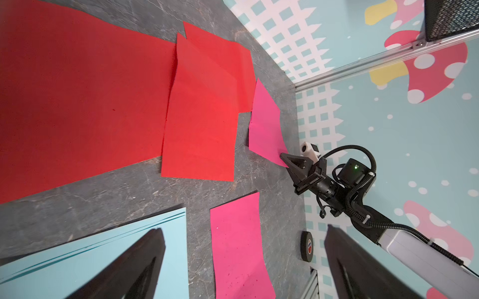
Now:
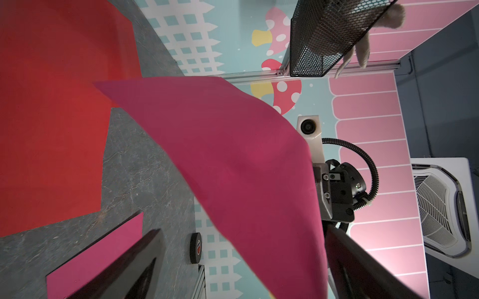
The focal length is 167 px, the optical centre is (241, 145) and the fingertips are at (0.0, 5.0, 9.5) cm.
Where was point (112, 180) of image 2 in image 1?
[240, 163]
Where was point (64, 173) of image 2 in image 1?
[216, 152]
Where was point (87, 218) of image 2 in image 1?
[227, 183]
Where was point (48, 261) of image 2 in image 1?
[210, 201]
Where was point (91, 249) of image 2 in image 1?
[229, 205]
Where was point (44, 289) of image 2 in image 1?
[209, 216]
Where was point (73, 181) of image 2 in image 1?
[220, 158]
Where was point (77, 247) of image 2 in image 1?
[222, 199]
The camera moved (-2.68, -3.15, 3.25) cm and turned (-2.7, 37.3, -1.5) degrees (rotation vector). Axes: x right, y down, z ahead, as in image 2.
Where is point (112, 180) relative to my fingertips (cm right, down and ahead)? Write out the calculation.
Match in image 1: (240, 163)
Lens distortion: small
Corrected for the turn = (240, 163) rotated by (2.7, -37.3, 1.5) degrees = (112, 157)
Parallax in y = 157 - 180 = -23 px
Pixels from centre = 157 - 145 = 12 px
Depth = (focal length * move down - pixels from centre * move ahead) / parallax = (167 * (-3.15) - 12 * 3.25) / (-23) = (-526.05 - 39) / (-23) = -565.05 / (-23) = 24.6 cm
Right of the camera: about -19.0 cm
Down from the camera: about 4.9 cm
Offset = (right, down, depth) - fingertips = (-19.0, 4.9, 24.6) - (0.0, 5.0, 9.5) = (-19.0, -0.1, 15.1) cm
Between the fingers? no
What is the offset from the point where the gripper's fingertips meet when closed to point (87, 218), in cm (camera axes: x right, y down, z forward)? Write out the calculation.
Match in image 1: (227, 183)
Lens distortion: small
Corrected for the turn = (227, 183) rotated by (2.7, -37.3, 1.5) degrees = (90, 184)
Parallax in y = 184 - 218 = -34 px
Pixels from centre = 184 - 145 = 39 px
Depth = (focal length * move down - pixels from centre * move ahead) / parallax = (167 * (-3.15) - 39 * 3.25) / (-34) = (-526.05 - 126.75) / (-34) = -652.8 / (-34) = 19.2 cm
Right of the camera: about -17.7 cm
Down from the camera: about 7.9 cm
Offset = (right, down, depth) - fingertips = (-17.7, 7.9, 19.2) - (0.0, 5.0, 9.5) = (-17.7, 2.9, 9.7) cm
Between the fingers? no
